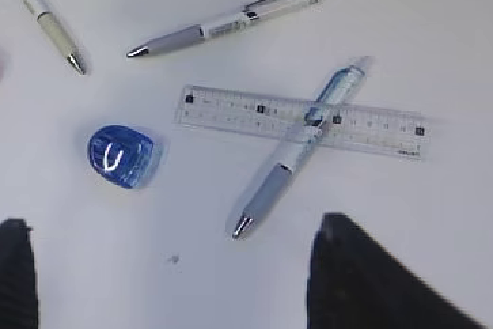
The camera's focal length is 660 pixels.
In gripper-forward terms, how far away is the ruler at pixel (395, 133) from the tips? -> 27.5 cm
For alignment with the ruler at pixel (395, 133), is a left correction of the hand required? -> Nope
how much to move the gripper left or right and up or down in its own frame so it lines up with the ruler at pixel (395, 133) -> 15.1 cm to the right, then 12.6 cm down
